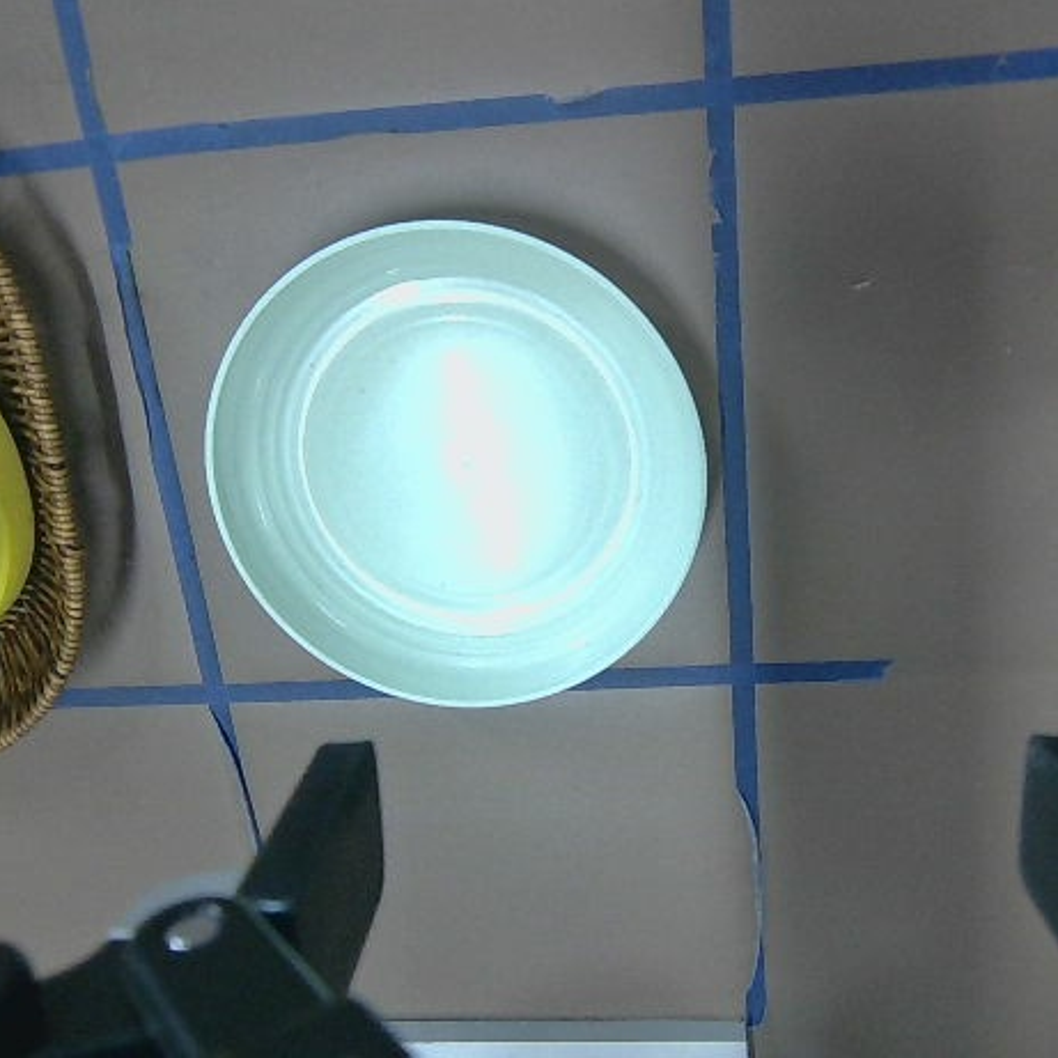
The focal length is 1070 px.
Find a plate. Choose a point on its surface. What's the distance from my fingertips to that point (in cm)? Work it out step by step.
Where the fingertips would meet: pixel (698, 765), depth: about 15.9 cm
Plate: pixel (457, 448), depth: about 43.2 cm
Forward = object depth - fingertip depth = 43.2 - 15.9 = 27.3 cm
Right of the fingertips: about -7.7 cm
Down from the fingertips: about -6.1 cm
Total distance = sqrt(forward^2 + right^2 + down^2) = sqrt(27.3^2 + (-7.7)^2 + (-6.1)^2) = 29.0 cm
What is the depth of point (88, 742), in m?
0.499
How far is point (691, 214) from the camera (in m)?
0.404
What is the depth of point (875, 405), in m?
0.422
